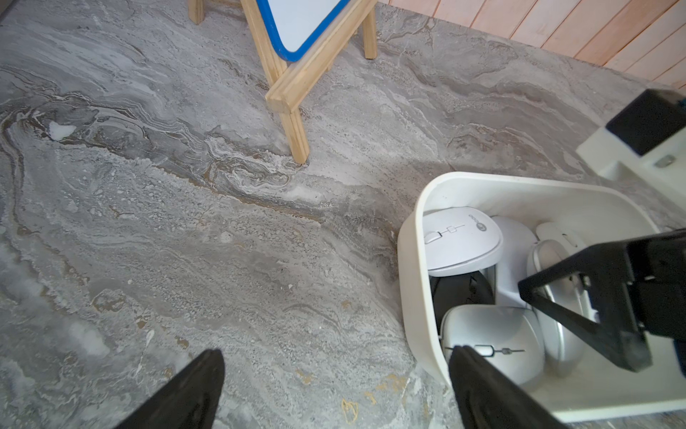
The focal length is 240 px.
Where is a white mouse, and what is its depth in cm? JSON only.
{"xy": [463, 236], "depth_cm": 20.4}
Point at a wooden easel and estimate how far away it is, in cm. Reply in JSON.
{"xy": [291, 79], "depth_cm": 17.3}
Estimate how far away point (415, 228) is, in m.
0.182
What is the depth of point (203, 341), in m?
0.184
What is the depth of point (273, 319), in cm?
19.8
